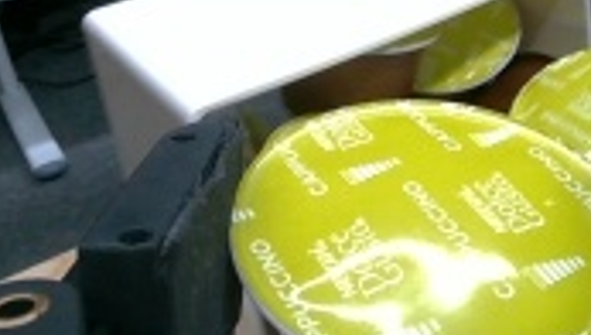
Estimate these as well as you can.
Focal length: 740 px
(1) camera to the point at (251,15) distance pls
Solution: The distance from the camera to the point at (251,15) is 20.1 centimeters.
(2) Say which is nearer to the lens: the point at (401,309) or the point at (25,155).
Solution: When the point at (401,309) and the point at (25,155) are compared by distance to the camera, the closer is the point at (401,309).
(3) Distance between the point at (251,15) and the point at (589,282) please
Solution: A straight line from the point at (251,15) to the point at (589,282) would be 14.3 centimeters long.
(4) 12 centimeters: is the point at (360,309) farther than that from the camera?
Solution: no
(5) Could you estimate how far the point at (568,203) is from the camera?
Solution: In camera coordinates, the point at (568,203) has a depth of 8.4 centimeters.
